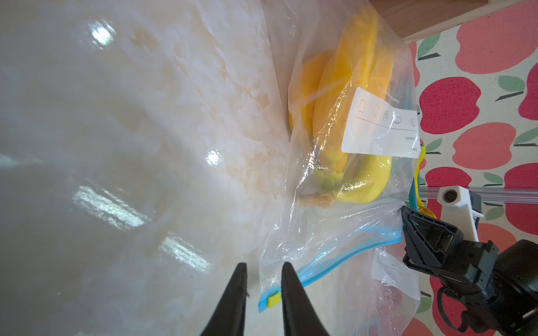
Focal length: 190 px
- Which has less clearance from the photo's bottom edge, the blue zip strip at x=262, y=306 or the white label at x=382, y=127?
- The blue zip strip
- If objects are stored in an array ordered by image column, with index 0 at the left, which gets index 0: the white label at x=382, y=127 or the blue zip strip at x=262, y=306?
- The blue zip strip
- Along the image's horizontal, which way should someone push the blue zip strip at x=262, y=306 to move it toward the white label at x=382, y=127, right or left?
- Right
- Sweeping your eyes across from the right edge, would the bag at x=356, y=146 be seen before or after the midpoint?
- Before
